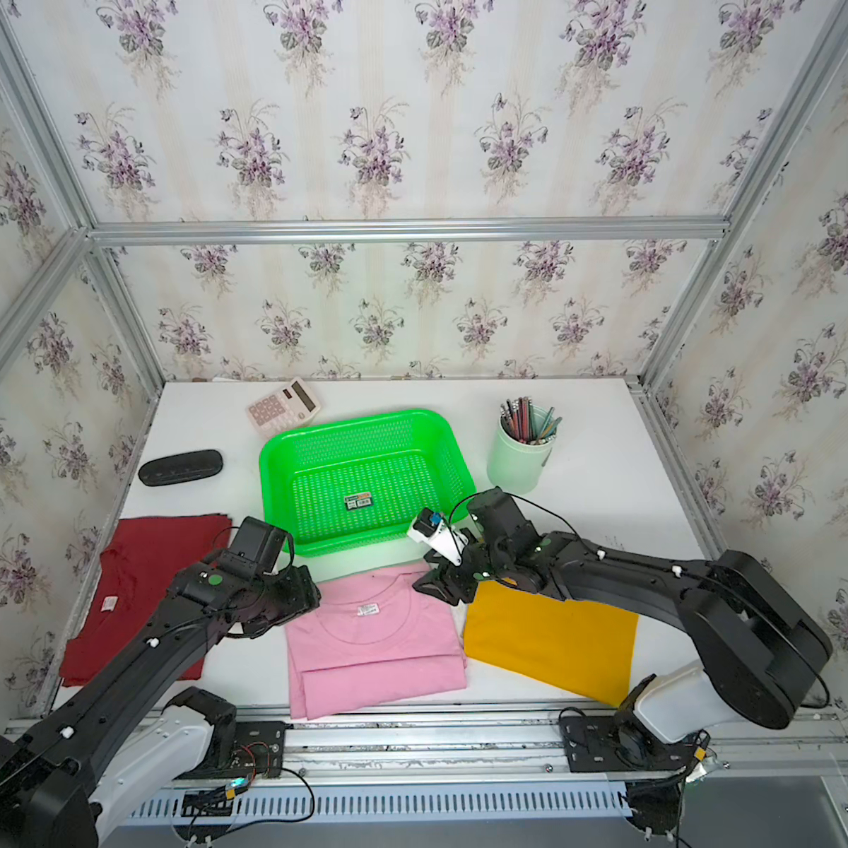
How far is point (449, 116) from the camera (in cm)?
84.8
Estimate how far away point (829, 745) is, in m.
0.759
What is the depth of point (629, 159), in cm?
90.0
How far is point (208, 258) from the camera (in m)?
1.040
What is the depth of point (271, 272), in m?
1.074
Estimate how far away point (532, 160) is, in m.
0.905
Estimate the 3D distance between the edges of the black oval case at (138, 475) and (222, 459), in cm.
16.5
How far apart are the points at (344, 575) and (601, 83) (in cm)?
91.3
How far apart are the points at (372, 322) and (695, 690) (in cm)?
88.5
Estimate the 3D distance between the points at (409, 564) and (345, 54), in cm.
83.1
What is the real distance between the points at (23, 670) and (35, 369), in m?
0.482
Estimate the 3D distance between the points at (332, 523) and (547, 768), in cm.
51.6
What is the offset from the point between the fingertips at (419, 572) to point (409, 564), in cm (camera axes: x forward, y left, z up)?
6.8, 1.3, -0.5
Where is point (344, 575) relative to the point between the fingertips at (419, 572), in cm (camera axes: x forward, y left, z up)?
5.9, 12.9, -2.3
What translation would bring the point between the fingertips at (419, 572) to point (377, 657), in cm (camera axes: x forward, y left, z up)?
-3.8, 7.0, -12.5
